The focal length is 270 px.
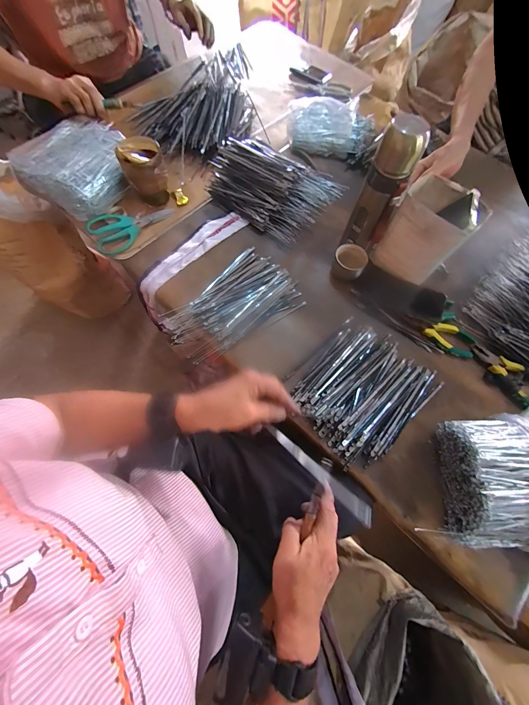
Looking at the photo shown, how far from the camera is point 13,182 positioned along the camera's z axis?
2.962 feet

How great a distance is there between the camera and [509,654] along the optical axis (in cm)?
58.3

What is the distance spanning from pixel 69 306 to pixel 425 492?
51.00 inches

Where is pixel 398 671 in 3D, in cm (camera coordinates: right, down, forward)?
(19.9, 47.5, 39.4)

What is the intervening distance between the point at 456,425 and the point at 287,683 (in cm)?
37.4

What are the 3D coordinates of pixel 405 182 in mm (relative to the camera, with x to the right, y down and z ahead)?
(219, -264, 413)

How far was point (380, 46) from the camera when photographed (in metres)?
0.98

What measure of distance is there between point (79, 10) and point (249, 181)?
2.502 feet

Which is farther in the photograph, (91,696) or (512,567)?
(512,567)

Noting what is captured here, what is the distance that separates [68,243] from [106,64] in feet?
1.86

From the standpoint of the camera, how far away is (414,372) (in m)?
0.47

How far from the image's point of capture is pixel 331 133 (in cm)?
68.0

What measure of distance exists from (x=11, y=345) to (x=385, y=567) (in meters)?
1.55

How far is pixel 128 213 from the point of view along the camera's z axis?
2.108 ft

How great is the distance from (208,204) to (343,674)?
93.7cm

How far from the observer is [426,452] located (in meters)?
0.45

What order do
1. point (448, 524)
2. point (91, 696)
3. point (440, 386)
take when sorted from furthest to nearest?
point (440, 386) → point (448, 524) → point (91, 696)

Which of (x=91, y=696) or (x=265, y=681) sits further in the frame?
(x=265, y=681)

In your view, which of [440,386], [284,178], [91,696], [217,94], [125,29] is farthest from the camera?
[125,29]

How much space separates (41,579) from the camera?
171mm

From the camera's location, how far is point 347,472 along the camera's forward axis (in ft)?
1.40

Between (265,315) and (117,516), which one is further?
(265,315)

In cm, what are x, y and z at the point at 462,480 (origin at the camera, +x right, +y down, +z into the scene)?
(29.0, 18.8, 38.9)
